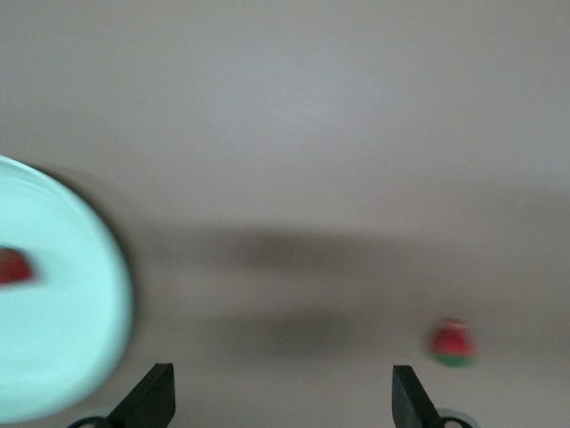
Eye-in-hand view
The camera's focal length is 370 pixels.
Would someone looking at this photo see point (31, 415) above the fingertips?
No.

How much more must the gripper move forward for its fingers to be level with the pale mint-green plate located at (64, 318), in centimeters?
11.9 centimeters along the approach axis.

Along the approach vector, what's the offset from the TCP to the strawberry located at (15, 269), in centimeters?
It's 10.4 centimeters.

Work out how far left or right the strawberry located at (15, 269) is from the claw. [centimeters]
I'd say 20.2 centimeters to the left.

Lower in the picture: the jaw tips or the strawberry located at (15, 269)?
In the picture, the jaw tips appear lower than the strawberry located at (15, 269).

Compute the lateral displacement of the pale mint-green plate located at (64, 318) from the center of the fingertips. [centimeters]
From here, 17.9 centimeters to the left.

